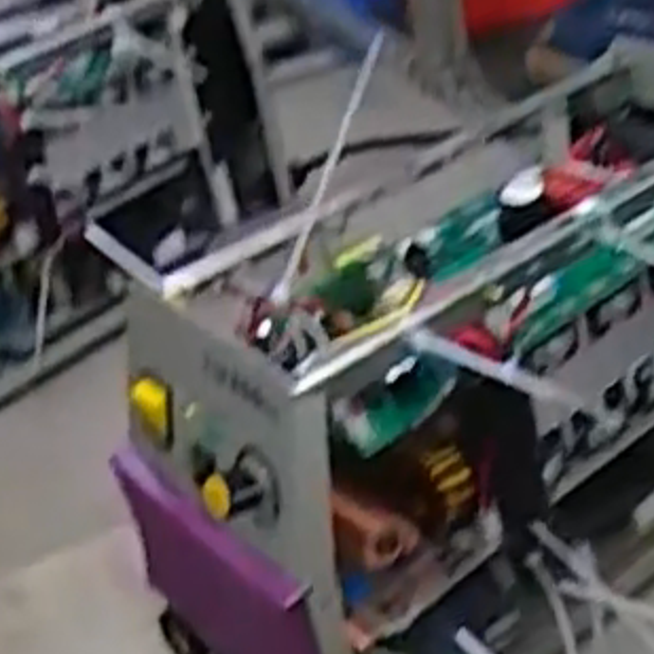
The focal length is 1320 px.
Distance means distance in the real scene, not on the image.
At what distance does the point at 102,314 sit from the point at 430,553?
0.438m

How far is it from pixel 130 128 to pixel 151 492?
1.418ft

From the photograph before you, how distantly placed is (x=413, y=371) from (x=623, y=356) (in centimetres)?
14.9

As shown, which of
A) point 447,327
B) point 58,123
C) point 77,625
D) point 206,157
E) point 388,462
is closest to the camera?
point 447,327

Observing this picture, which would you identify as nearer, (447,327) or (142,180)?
(447,327)

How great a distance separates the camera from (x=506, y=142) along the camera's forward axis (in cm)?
73.2

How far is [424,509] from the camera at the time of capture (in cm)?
63.5

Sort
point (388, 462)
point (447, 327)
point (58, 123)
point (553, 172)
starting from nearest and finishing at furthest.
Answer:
point (447, 327)
point (388, 462)
point (553, 172)
point (58, 123)

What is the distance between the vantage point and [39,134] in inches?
37.10

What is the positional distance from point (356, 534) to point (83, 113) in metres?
0.459

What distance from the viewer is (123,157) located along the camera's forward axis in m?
0.997

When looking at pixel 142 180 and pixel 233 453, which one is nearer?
pixel 233 453

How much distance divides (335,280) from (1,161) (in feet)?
1.302

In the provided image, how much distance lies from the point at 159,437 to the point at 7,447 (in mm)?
358

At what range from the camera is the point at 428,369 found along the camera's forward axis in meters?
0.568

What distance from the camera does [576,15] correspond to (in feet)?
4.462

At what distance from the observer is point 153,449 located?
0.617 metres

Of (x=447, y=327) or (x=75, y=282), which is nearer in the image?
(x=447, y=327)

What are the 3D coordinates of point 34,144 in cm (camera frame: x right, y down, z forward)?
(-20.6, -12.9, 95.1)

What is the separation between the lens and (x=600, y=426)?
0.665 metres

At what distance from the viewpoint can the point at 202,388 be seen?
572 mm

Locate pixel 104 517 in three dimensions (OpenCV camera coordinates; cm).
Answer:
(-14.1, 12.1, 85.3)

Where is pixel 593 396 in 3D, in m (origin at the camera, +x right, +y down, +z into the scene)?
(0.134, 0.035, 0.654)
